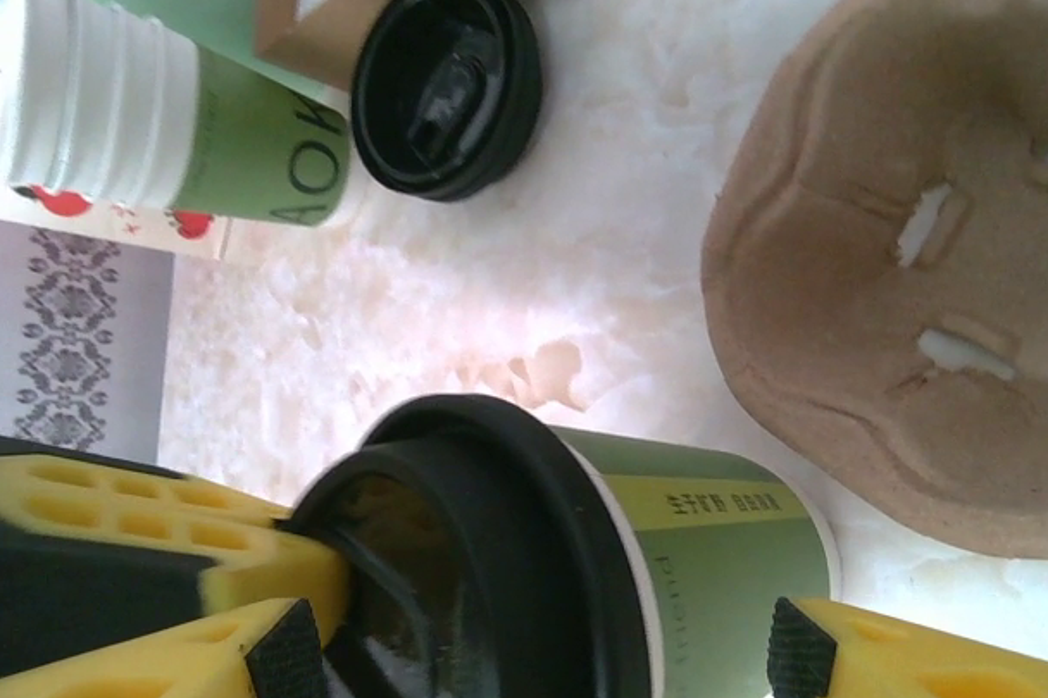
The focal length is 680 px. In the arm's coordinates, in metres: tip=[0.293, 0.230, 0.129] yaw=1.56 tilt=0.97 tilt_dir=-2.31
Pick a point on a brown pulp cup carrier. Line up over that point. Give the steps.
Brown pulp cup carrier: pixel (926, 369)
Going straight down, the gripper lands at: (564, 628)
Error right in the image ≈ 0.019 m
Error up in the image ≈ 0.044 m
Image right, in the arm's axes = (cos(yaw), sin(yaw)) = (cos(1.56), sin(1.56)) = (0.011, 1.000)
Image up, in the arm's axes = (-sin(yaw), cos(yaw)) = (-1.000, 0.011)
Move = error right * image right + error up * image up = 0.019 * (0.011, 1.000) + 0.044 * (-1.000, 0.011) = (-0.044, 0.019) m
Target = tip + move = (0.293, 0.230) + (-0.044, 0.019) = (0.249, 0.249) m
Distance to move = sqrt((-0.044)^2 + 0.019^2) = 0.048 m
Lined up to begin with (within 0.02 m)? 0.048 >= 0.02, so no
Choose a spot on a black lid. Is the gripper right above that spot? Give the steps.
Black lid: pixel (447, 76)
Going straight down, the gripper lands at: (564, 628)
Error right in the image ≈ -0.152 m
Error up in the image ≈ 0.186 m
Image right, in the arm's axes = (cos(yaw), sin(yaw)) = (cos(1.56), sin(1.56)) = (0.011, 1.000)
Image up, in the arm's axes = (-sin(yaw), cos(yaw)) = (-1.000, 0.011)
Move = error right * image right + error up * image up = -0.152 * (0.011, 1.000) + 0.186 * (-1.000, 0.011) = (-0.188, -0.150) m
Target = tip + move = (0.293, 0.230) + (-0.188, -0.150) = (0.105, 0.080) m
Distance to move = sqrt((-0.188)^2 + (-0.150)^2) = 0.241 m
Lined up (within 0.02 m)? 0.241 >= 0.02, so no
